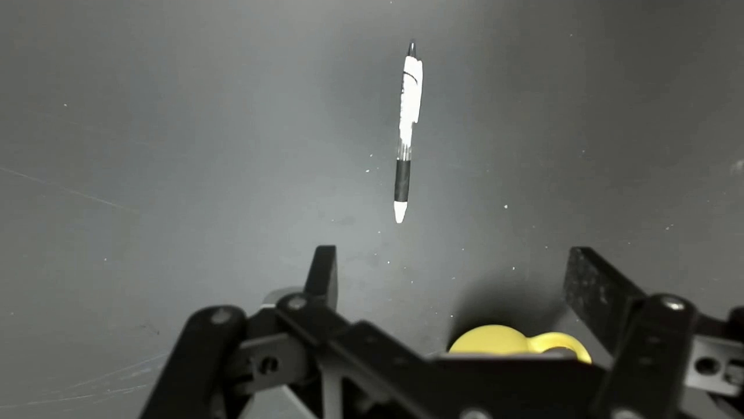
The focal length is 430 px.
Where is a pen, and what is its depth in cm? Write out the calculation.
Location: (411, 66)
Opposite edges: (401, 222), (415, 44)
Size in pixels = √((415 - 401)² + (222 - 44)²) = 179 px
Physical size ≈ 14.1 cm
Depth = focal length · physical size / size in pixels = 430 · 14.1 / 179 = 33.9 cm
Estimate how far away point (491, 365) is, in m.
0.094
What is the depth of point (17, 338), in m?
0.402
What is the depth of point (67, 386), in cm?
42.3
